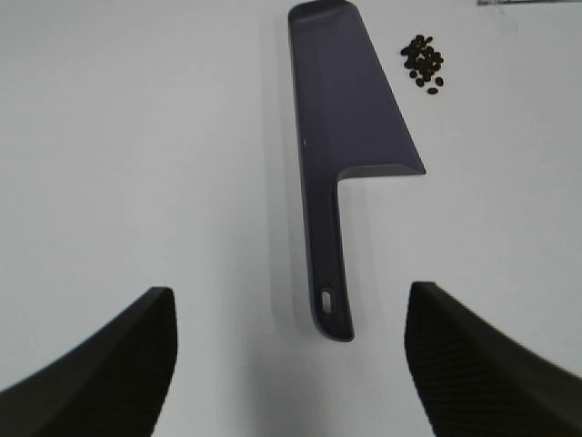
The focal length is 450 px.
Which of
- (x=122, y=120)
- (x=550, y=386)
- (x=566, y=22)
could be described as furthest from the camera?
(x=566, y=22)

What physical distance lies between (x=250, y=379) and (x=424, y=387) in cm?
26.0

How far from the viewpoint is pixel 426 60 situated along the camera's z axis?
18.51 inches

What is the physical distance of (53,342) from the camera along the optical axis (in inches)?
13.52

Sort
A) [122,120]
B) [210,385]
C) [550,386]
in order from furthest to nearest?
[122,120], [210,385], [550,386]

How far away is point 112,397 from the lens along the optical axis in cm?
8.0

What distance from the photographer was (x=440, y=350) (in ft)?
0.325

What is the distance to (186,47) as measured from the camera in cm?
45.5

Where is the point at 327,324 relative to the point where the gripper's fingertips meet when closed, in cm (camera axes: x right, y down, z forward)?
(3.0, 6.7, 23.3)

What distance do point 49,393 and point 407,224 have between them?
0.360 meters

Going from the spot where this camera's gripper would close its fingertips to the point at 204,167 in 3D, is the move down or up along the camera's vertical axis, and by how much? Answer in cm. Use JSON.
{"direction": "up", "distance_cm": 6.0}

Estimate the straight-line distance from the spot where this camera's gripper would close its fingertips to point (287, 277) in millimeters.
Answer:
257

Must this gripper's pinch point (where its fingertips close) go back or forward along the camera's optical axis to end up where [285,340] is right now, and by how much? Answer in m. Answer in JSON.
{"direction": "forward", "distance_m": 0.236}

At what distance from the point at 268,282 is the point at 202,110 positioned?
0.176 meters

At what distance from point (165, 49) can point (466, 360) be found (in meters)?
0.436

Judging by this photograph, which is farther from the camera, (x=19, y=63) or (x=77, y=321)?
(x=19, y=63)

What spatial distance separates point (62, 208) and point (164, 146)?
0.100 metres

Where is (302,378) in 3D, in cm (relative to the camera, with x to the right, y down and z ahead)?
(1.0, 13.8, 34.7)

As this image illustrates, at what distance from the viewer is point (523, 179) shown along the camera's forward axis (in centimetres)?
42.9

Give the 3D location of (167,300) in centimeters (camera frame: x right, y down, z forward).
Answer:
(-3.0, 2.5, 11.0)

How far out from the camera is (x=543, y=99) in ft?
1.530

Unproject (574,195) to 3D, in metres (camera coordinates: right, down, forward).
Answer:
(0.269, -0.003, 0.428)

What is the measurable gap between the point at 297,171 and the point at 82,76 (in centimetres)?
22.5

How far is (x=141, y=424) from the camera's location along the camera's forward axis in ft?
0.313

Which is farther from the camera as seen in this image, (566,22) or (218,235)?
(566,22)

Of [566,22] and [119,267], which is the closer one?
[119,267]

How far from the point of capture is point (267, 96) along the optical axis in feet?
1.446
